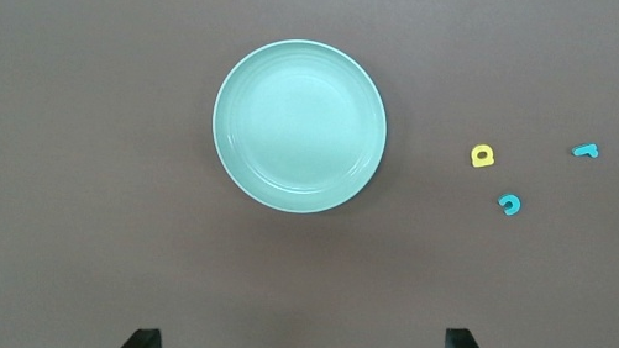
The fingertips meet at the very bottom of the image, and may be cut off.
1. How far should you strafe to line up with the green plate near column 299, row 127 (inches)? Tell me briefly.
1.2 inches to the left, approximately.
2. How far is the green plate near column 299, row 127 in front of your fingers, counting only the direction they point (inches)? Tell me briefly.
15.9 inches forward.
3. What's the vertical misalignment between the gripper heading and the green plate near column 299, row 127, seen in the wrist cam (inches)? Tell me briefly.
Jog 2.5 inches up.
